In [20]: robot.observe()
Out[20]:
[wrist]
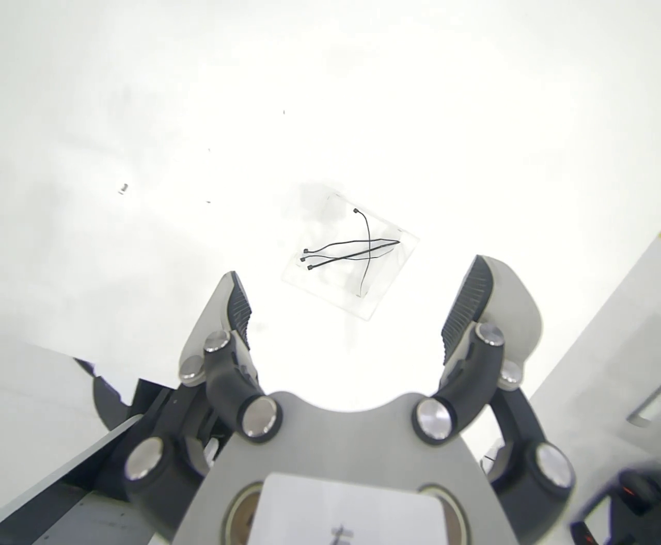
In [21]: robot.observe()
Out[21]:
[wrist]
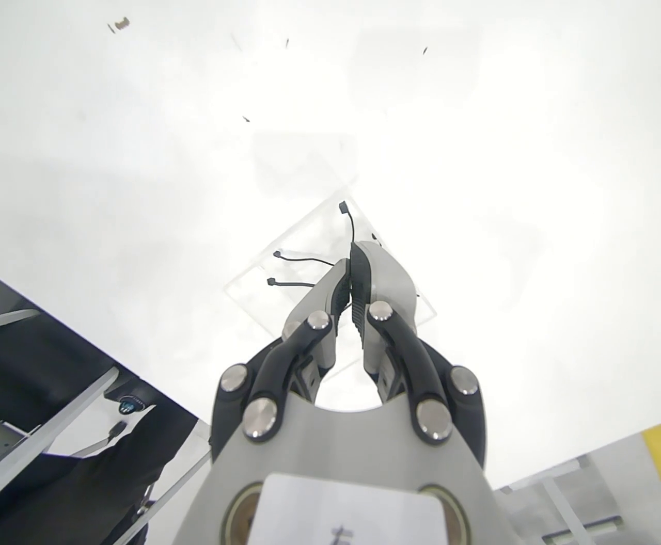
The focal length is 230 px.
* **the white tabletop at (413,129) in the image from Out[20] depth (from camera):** 21.1 cm
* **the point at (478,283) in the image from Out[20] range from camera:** 9.3 cm
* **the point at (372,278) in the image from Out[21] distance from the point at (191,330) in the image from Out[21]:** 17.8 cm
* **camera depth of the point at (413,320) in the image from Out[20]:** 26.4 cm
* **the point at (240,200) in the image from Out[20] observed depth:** 22.4 cm
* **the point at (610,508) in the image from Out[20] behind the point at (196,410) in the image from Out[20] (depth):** 114.5 cm
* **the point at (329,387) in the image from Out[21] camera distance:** 21.4 cm
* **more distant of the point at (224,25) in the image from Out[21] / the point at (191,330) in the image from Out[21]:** The point at (191,330) in the image from Out[21]
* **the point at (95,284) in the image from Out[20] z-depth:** 24.1 cm
